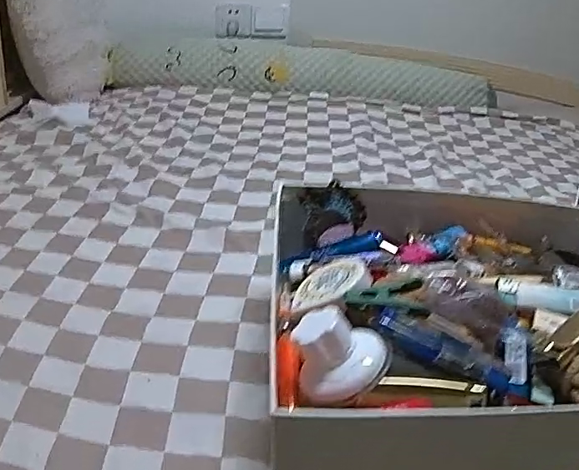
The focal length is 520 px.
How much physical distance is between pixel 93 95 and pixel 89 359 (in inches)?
30.45

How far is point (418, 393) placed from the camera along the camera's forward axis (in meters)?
0.257

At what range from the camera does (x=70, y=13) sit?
0.908m

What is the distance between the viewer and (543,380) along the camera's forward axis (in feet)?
0.917

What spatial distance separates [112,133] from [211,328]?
52.9 centimetres

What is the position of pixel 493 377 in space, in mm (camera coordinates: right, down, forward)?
(114, 76, 261)

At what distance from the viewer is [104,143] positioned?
0.783 m

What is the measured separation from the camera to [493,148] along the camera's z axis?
915 mm

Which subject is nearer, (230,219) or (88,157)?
(230,219)

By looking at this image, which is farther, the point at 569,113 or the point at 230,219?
the point at 569,113

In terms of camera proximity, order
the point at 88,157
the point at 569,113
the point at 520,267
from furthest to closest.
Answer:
the point at 569,113
the point at 88,157
the point at 520,267

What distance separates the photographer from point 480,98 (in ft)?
3.716

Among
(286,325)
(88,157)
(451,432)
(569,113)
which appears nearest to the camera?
(451,432)

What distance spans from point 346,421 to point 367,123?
0.809 m

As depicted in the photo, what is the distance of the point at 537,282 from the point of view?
0.359 meters

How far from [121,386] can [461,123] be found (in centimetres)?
88.9

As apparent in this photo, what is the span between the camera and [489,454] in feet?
0.730

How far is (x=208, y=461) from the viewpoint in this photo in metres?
0.307

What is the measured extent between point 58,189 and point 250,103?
47.7cm

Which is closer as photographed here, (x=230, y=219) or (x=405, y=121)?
(x=230, y=219)

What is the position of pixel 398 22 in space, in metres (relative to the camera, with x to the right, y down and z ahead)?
(0.254, -0.531, 1.169)

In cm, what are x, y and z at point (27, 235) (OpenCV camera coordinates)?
(-30.2, -1.2, 54.1)

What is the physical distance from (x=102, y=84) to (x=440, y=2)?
31.55 inches
